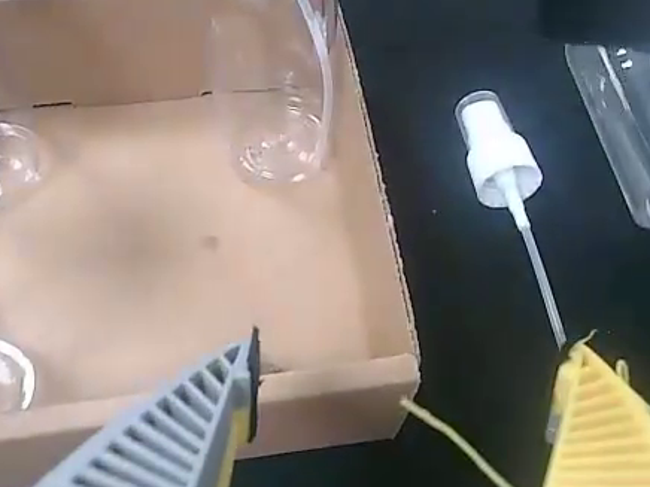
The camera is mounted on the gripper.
depth of point x=45, y=334	23 centimetres
point x=367, y=456 distance from lens	21 centimetres
camera depth of point x=73, y=435	17 centimetres
point x=94, y=374 vs point x=570, y=444 farther	Point x=94, y=374
